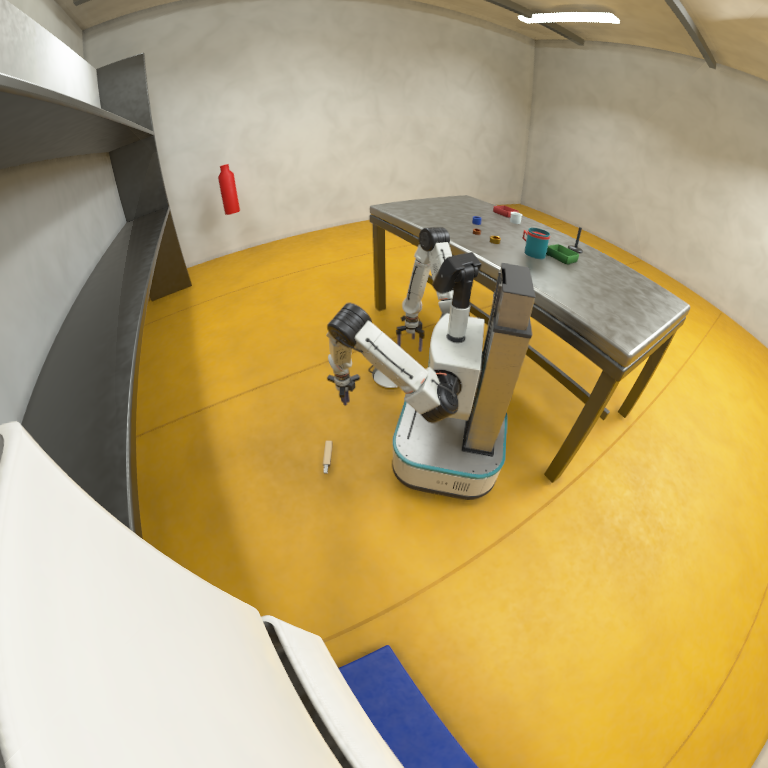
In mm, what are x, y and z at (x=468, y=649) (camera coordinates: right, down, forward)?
(324, 1019, 1009)

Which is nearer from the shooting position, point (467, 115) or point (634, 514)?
point (634, 514)

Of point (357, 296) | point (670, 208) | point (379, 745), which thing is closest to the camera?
point (379, 745)

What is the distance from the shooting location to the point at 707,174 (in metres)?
2.423

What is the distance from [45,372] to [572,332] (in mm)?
1943

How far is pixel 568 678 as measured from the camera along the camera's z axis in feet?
2.793

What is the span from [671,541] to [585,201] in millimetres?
5375

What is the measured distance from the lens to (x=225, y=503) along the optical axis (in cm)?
148.3

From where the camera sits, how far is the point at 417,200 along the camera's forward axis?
7.298 feet

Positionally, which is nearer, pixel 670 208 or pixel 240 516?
pixel 240 516

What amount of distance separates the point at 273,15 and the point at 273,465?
15.138ft

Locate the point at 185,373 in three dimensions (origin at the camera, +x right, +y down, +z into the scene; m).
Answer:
(-1.431, -0.076, 2.183)

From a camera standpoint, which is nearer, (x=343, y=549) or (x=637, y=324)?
(x=637, y=324)

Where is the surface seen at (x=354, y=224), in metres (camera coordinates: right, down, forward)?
(-0.409, -2.212, 4.383)

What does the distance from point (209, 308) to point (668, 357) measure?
417.5cm

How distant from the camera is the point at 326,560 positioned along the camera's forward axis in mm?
1303

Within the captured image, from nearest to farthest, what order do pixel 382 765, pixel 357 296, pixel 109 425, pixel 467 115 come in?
1. pixel 382 765
2. pixel 109 425
3. pixel 357 296
4. pixel 467 115

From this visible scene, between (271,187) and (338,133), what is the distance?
3.626 ft

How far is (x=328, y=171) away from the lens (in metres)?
3.788

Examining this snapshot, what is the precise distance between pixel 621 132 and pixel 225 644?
6.152m

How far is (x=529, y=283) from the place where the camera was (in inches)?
37.13

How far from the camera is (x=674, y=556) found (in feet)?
3.720

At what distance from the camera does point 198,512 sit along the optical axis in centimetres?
143.5
